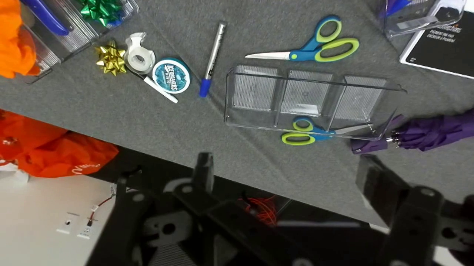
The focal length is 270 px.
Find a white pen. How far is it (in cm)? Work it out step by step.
Position in the image: (160, 89)
Edges: (138, 73), (177, 101)
Span in pixels = √((177 − 138)² + (101 − 73)²) = 48 px
Real span ≈ 10.2 cm
Depth = focal length × real span ÷ span in pixels = 270 × 10.2 ÷ 48 = 57.4 cm
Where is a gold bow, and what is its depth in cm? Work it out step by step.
Position in the image: (110, 58)
Edges: (109, 42), (112, 74)
Span in pixels = √((112 − 109)² + (74 − 42)²) = 32 px
Real span ≈ 6.4 cm
Depth = focal length × real span ÷ span in pixels = 270 × 6.4 ÷ 32 = 54.0 cm
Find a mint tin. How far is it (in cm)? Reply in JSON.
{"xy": [171, 75], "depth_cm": 56.6}
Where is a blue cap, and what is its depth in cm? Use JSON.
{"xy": [205, 88], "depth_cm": 57.5}
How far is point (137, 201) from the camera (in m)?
0.104
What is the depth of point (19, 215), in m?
1.593
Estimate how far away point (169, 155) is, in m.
0.757
